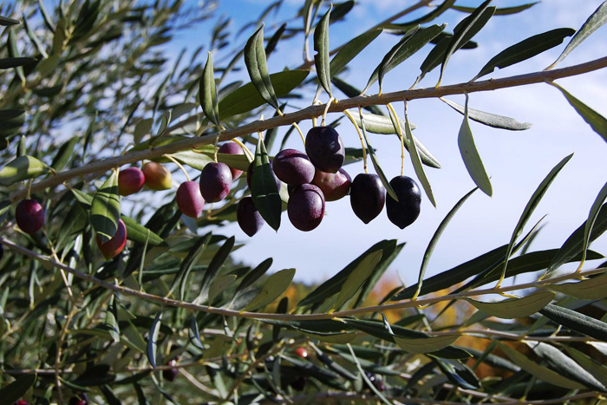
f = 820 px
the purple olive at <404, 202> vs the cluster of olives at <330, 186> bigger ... the cluster of olives
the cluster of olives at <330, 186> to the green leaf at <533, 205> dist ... 80 mm
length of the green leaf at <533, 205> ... 55 mm
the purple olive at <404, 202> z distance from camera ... 323 mm
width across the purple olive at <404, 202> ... 13 mm
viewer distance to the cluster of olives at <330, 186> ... 332 mm
